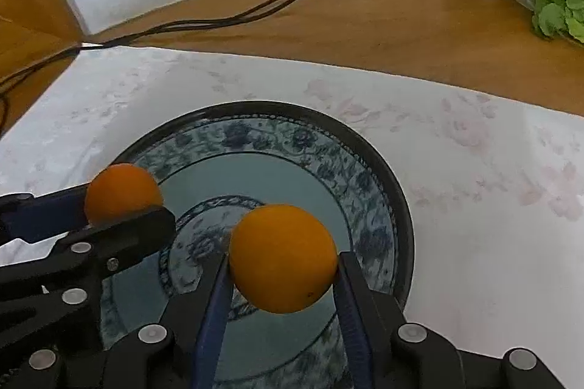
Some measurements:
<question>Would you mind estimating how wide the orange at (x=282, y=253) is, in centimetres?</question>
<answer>3.2 centimetres.</answer>
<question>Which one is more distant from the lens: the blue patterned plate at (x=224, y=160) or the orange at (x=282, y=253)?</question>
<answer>The blue patterned plate.</answer>
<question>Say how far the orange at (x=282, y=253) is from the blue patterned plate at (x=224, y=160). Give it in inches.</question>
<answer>4.6 inches.</answer>
